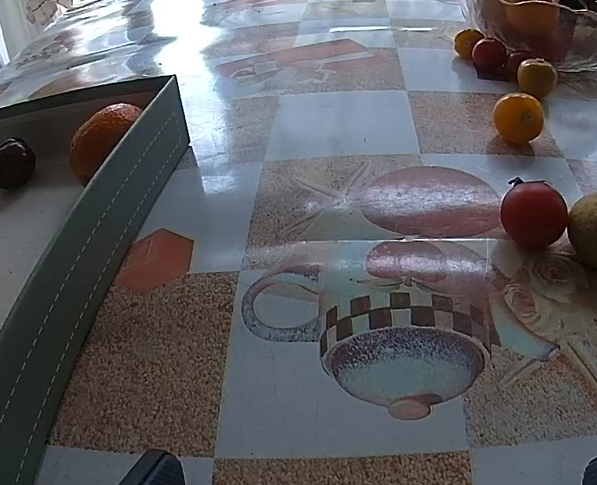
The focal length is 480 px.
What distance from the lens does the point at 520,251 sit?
15.3cm

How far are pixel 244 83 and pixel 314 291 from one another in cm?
16.3

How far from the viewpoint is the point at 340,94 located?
24.5 centimetres

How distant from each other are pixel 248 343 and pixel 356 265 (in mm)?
43

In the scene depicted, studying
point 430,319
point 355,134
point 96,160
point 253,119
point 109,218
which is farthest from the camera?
point 253,119

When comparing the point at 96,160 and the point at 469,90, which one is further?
the point at 469,90

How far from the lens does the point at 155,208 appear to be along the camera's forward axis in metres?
0.192

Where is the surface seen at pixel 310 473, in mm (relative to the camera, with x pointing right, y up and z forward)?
(2, -56, 108)

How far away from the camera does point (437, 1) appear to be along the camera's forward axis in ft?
1.209

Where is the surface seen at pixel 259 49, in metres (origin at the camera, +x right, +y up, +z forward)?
(-0.030, 0.130, 0.306)

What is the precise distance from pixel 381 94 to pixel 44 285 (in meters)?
0.184

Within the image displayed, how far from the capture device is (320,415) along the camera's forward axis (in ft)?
0.392

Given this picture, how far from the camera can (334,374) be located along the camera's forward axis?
128 millimetres

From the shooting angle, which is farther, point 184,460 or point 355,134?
point 355,134

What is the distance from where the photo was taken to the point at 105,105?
21.4 centimetres

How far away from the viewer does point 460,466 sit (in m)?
0.104

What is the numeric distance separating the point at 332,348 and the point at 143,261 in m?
0.079

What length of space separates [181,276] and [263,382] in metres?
0.053

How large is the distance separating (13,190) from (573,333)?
255 millimetres

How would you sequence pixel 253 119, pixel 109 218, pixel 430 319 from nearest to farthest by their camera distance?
pixel 430 319 → pixel 109 218 → pixel 253 119

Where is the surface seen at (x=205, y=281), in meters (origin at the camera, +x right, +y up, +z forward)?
(-0.031, -0.012, 0.159)

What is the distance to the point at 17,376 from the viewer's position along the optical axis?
0.362 feet
